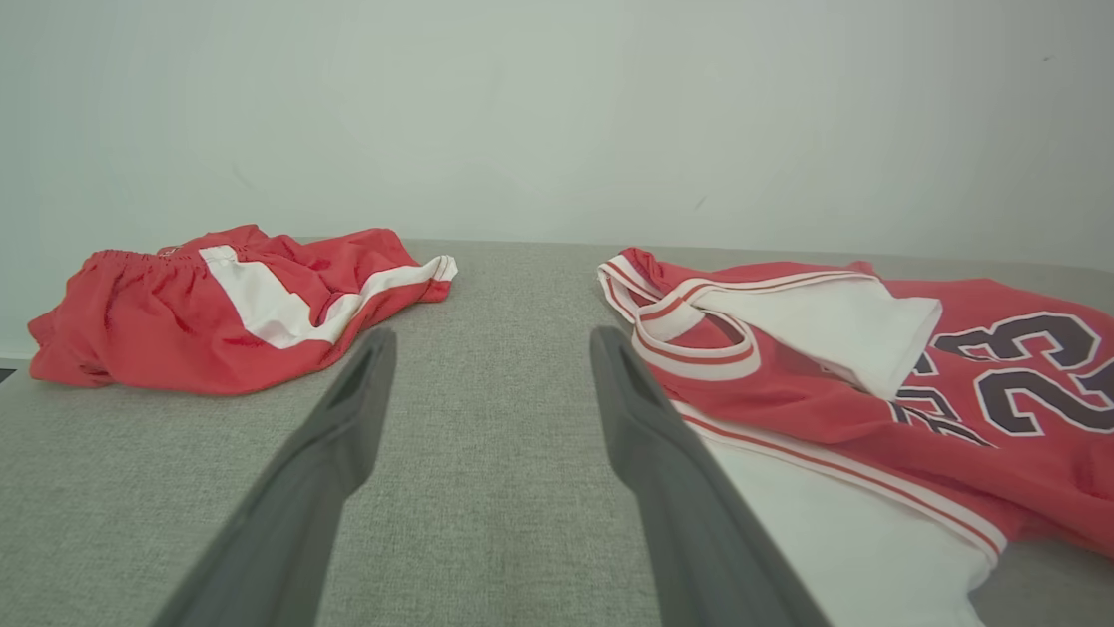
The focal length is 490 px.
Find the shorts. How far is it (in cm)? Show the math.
Position in the image: (177, 319)
Edges: (52, 310), (403, 310)
Size in the image = 403 - 52 = 351 px
Actual size ≈ 19.8 cm
Depth = focal length * actual size / size in the image = 490 * 19.8 / 351 = 27.6 cm
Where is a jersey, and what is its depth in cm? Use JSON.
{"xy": [845, 418], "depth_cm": 22.0}
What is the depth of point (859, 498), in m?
0.197
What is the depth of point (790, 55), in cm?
51.7
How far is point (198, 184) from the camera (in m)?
0.581
